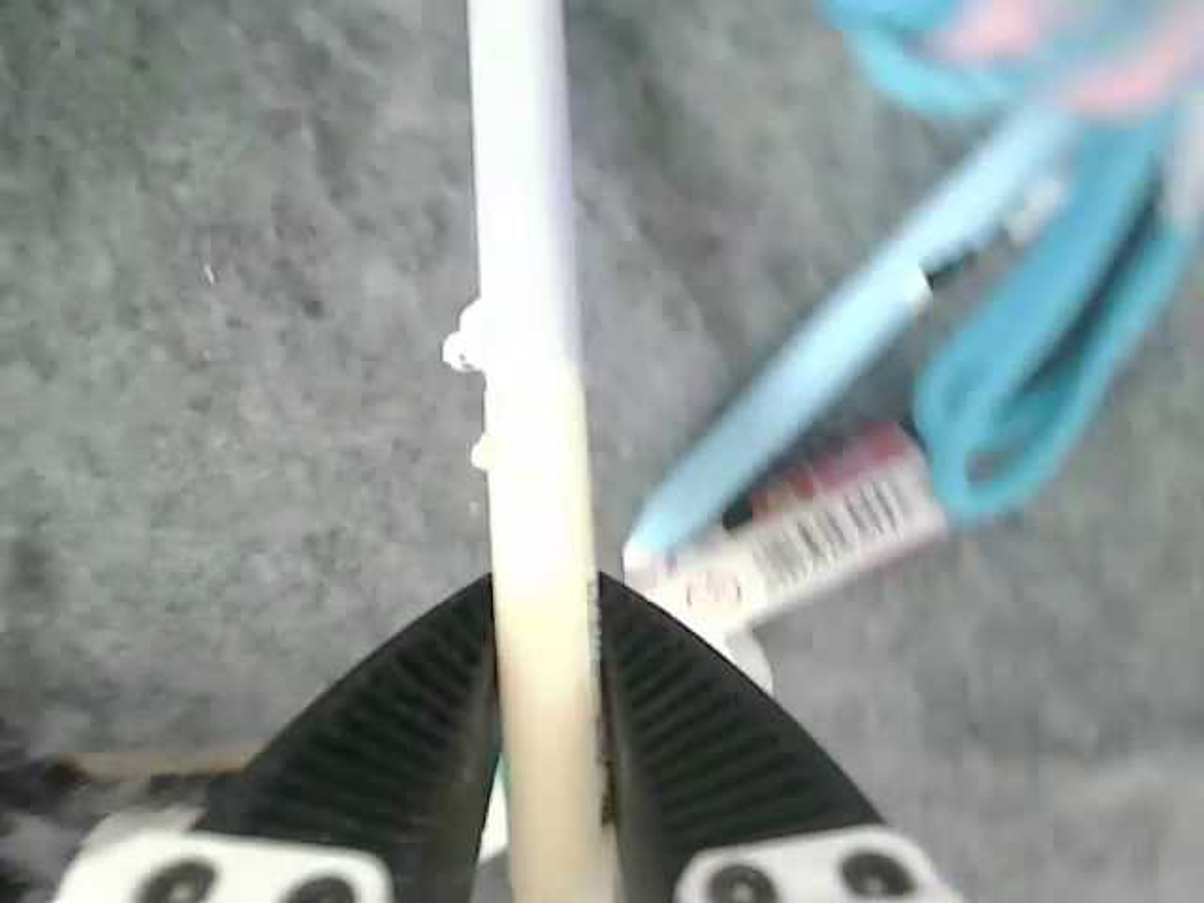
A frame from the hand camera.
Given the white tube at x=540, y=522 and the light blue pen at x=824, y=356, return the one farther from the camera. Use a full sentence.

When the white tube at x=540, y=522 and the light blue pen at x=824, y=356 are compared by camera distance, the farther is the light blue pen.

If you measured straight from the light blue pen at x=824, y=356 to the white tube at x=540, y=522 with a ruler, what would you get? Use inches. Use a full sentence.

A straight line from the light blue pen at x=824, y=356 to the white tube at x=540, y=522 would be 2.4 in long.

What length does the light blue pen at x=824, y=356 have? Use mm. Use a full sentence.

The span of the light blue pen at x=824, y=356 along its longest direction is 103 mm.

